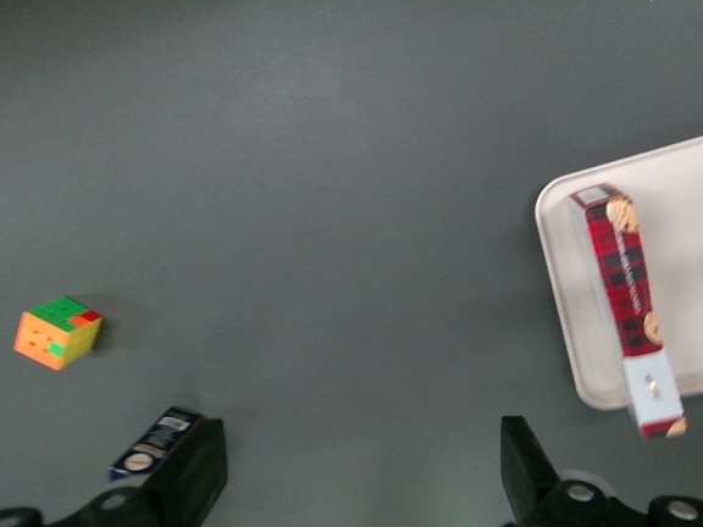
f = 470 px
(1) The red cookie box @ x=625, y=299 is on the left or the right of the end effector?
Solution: Right, as far as I can tell.
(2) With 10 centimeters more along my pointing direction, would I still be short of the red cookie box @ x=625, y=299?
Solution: yes
